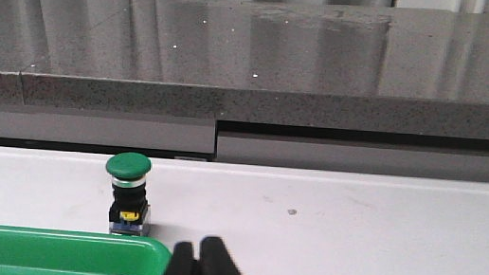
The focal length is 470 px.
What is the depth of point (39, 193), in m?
0.49
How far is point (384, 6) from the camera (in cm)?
103.2
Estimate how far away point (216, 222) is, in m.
0.45
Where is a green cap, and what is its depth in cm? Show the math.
Position in the image: (128, 165)
Edges: (106, 165), (151, 165)
Size in pixels = 151 - 106 = 45 px
Actual size: about 3.7 cm
Depth = focal length * actual size / size in pixels = 470 * 3.7 / 45 = 38.6 cm
